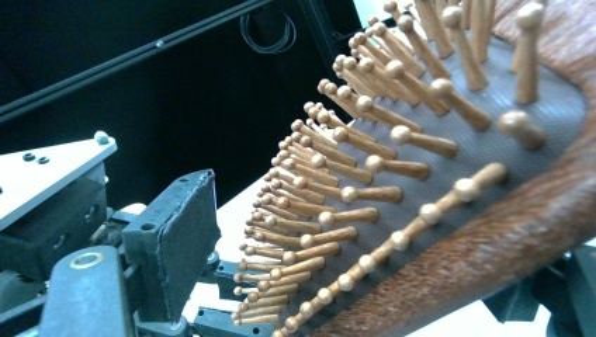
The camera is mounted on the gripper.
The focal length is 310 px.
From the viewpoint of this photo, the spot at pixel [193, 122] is 51.5 inches away.
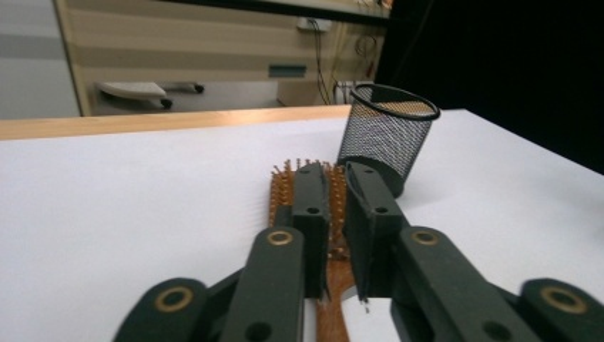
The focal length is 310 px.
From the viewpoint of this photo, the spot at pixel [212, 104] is 79.0 inches away.
